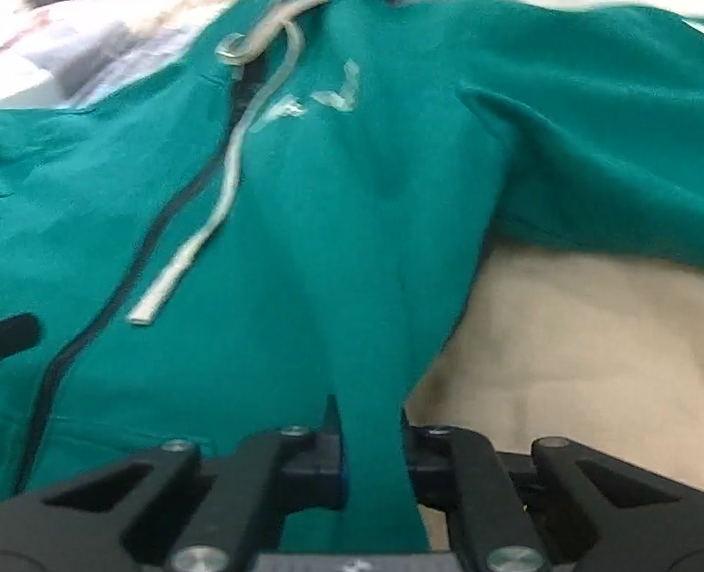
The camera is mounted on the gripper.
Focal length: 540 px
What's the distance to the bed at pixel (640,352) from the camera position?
17.5 cm
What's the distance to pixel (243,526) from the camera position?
6.4 cm
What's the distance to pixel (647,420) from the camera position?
15.8 cm
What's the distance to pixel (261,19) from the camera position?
44.0 cm
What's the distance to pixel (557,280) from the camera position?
20.3 cm
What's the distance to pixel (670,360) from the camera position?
16.8 cm
